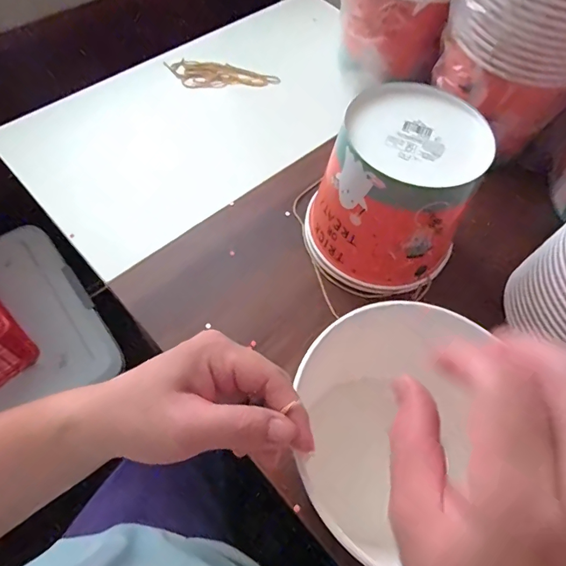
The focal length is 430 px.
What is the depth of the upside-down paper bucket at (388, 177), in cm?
42.8
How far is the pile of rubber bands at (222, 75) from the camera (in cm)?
62.7
